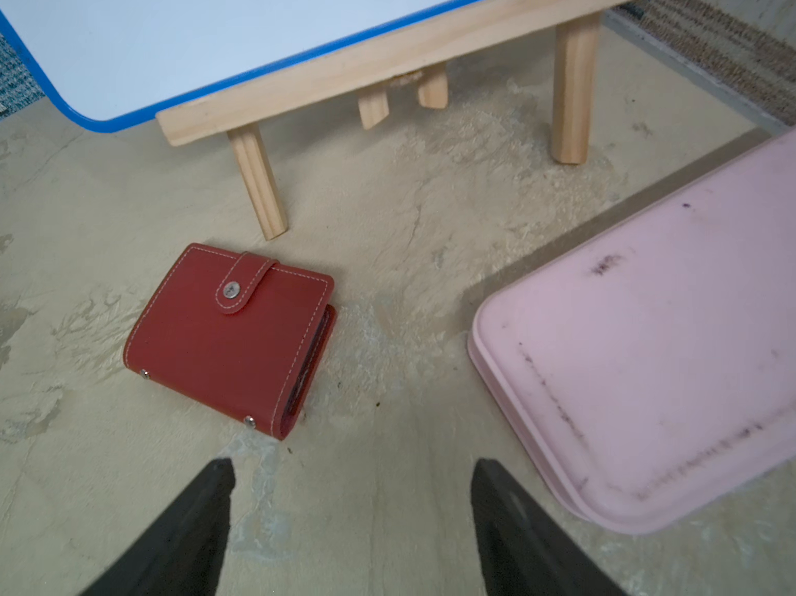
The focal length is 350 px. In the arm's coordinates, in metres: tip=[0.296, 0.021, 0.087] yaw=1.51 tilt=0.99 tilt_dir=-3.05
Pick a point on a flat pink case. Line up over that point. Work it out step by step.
Flat pink case: at (694, 326)
Spot straight below the gripper: (391, 486)
Error right in the picture ≈ 0.120 m
Error up in the picture ≈ 0.048 m
Picture right, in the arm's axes = (cos(yaw), sin(yaw)) = (cos(1.51), sin(1.51)) = (0.061, 0.998)
Picture up, in the arm's axes = (-sin(yaw), cos(yaw)) = (-0.998, 0.061)
Move = error right * picture right + error up * picture up = 0.120 * (0.061, 0.998) + 0.048 * (-0.998, 0.061) = (-0.041, 0.123) m
New position = tip + move = (0.296, 0.021) + (-0.041, 0.123) = (0.255, 0.144) m
Length of the move = sqrt((-0.041)^2 + 0.123^2) = 0.130 m
Lined up already (within 0.02 m)? 0.130 >= 0.02, so no
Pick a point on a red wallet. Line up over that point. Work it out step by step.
Red wallet: at (232, 341)
Spot straight below the gripper: (391, 486)
Error right in the picture ≈ -0.078 m
Error up in the picture ≈ 0.062 m
Picture right, in the arm's axes = (cos(yaw), sin(yaw)) = (cos(1.51), sin(1.51)) = (0.061, 0.998)
Picture up, in the arm's axes = (-sin(yaw), cos(yaw)) = (-0.998, 0.061)
Move = error right * picture right + error up * picture up = -0.078 * (0.061, 0.998) + 0.062 * (-0.998, 0.061) = (-0.067, -0.074) m
New position = tip + move = (0.296, 0.021) + (-0.067, -0.074) = (0.229, -0.053) m
Length of the move = sqrt((-0.067)^2 + (-0.074)^2) = 0.100 m
Lined up already (within 0.02 m)? 0.100 >= 0.02, so no
